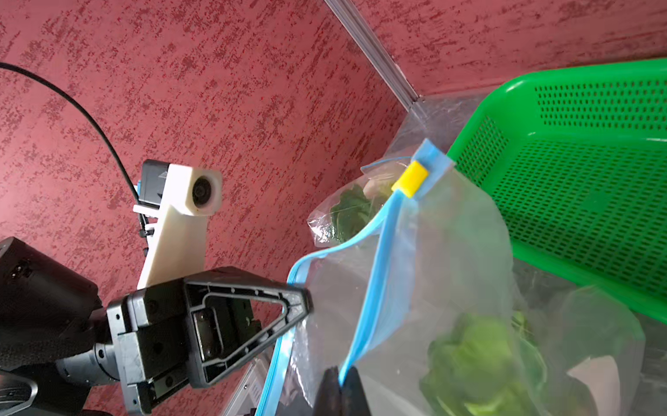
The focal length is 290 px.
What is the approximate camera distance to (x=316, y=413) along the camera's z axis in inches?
2.85

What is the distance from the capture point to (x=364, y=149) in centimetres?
83.7

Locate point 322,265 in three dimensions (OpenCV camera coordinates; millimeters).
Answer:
(-7, 35, 187)

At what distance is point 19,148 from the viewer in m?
0.48

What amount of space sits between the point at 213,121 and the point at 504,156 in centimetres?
56.8

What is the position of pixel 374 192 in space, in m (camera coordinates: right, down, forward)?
(0.072, -0.025, 0.520)

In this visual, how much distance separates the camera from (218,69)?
2.003 ft

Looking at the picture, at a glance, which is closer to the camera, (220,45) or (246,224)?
(220,45)

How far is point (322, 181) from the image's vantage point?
2.569ft

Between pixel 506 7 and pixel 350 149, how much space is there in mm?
424

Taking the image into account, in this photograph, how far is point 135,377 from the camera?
0.528ft

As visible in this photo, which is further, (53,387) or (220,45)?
(220,45)

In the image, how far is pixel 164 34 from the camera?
0.56 meters

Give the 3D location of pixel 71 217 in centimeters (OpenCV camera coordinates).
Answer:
(-46.9, 1.8, 52.6)

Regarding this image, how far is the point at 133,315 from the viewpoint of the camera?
16.5cm

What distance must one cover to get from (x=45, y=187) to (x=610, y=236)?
0.85 m

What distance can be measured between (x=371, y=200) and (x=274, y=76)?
1.188 feet

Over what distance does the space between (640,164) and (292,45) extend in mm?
645

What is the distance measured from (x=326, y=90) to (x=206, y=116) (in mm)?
295

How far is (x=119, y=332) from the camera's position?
165 millimetres

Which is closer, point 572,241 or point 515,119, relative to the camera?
point 572,241

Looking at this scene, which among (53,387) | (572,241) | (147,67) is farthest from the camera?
(147,67)

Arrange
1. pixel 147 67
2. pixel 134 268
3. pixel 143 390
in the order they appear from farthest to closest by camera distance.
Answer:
pixel 134 268, pixel 147 67, pixel 143 390
